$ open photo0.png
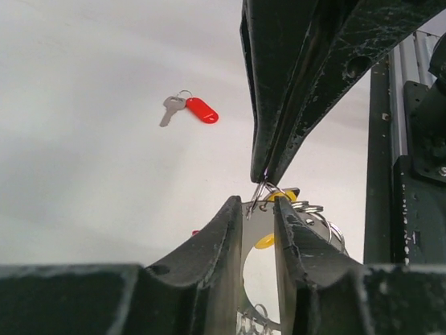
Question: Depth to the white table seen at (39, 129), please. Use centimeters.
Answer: 38

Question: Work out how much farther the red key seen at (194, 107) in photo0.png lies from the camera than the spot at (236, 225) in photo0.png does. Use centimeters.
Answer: 30

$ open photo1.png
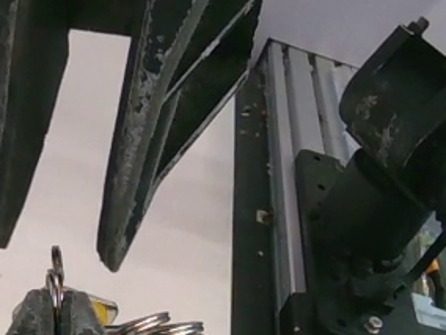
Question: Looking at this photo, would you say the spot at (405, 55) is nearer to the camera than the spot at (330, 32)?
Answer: Yes

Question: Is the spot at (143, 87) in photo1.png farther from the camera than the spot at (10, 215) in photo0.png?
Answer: No

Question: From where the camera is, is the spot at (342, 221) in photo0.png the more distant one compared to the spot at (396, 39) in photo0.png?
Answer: Yes

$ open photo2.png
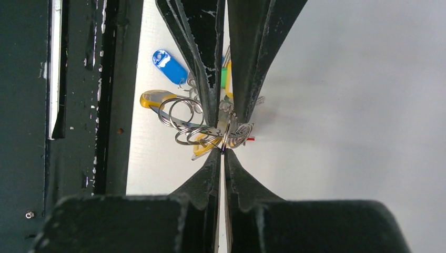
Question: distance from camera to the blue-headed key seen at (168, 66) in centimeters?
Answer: 27

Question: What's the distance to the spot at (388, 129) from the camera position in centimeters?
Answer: 30

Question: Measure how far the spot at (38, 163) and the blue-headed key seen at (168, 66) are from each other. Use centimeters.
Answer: 21

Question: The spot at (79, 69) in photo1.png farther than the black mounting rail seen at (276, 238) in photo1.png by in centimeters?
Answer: 8

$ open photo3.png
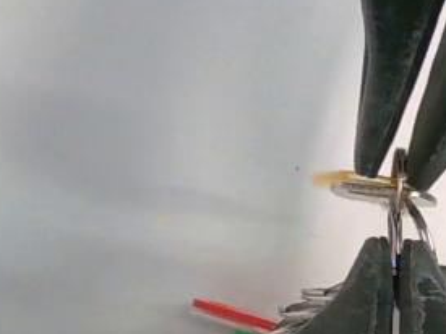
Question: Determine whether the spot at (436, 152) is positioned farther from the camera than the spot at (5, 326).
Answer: No

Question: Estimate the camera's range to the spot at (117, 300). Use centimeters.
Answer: 26

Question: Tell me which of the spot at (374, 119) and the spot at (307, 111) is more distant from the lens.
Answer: spot at (307, 111)

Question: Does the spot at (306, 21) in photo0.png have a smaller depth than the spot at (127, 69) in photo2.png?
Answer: Yes

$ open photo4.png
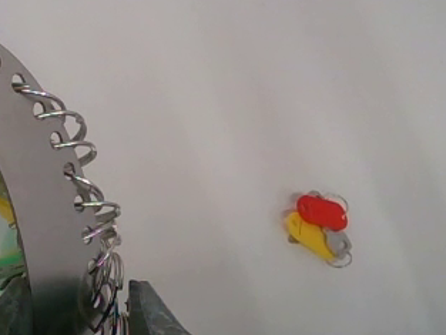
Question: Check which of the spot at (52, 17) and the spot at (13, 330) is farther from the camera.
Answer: spot at (52, 17)

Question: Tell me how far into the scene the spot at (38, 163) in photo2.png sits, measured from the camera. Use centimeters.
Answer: 28

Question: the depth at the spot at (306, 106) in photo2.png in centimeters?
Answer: 29

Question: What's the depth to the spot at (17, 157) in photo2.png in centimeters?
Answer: 28

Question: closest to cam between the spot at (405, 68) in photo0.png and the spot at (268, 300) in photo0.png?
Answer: spot at (268, 300) in photo0.png

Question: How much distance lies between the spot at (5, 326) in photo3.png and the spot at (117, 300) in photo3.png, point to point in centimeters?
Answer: 4

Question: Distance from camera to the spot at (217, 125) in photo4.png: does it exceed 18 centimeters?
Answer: Yes

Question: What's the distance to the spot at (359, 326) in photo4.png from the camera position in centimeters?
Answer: 45

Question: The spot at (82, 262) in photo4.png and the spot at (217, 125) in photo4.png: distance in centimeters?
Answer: 33

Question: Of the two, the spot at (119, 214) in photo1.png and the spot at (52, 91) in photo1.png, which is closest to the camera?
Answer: spot at (119, 214) in photo1.png

